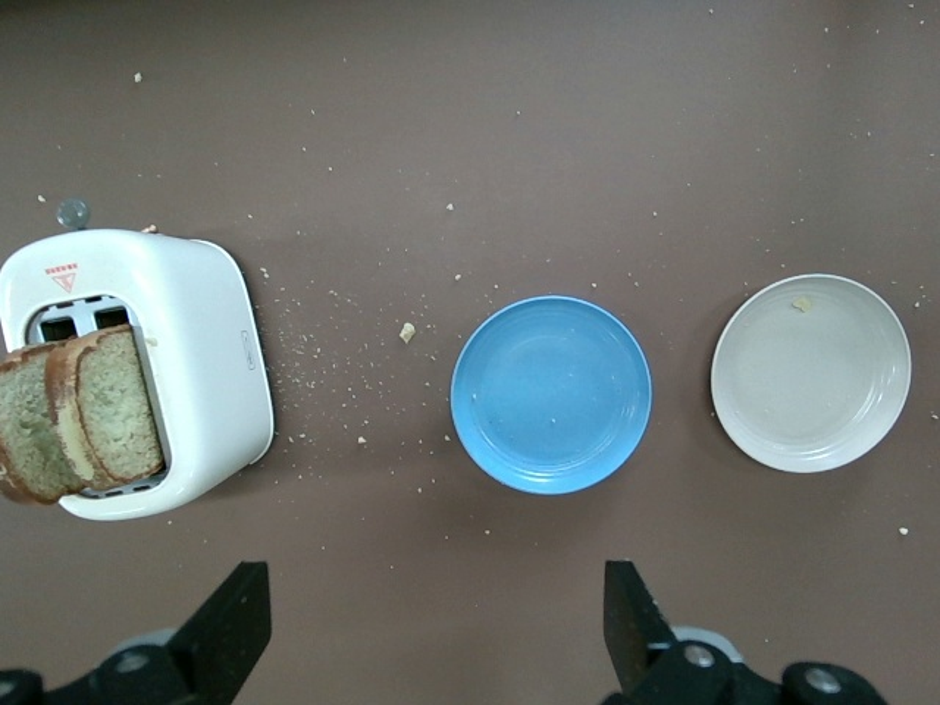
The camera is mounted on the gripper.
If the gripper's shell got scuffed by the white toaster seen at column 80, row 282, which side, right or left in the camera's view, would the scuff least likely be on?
right
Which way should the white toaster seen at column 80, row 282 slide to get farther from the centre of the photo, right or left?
left
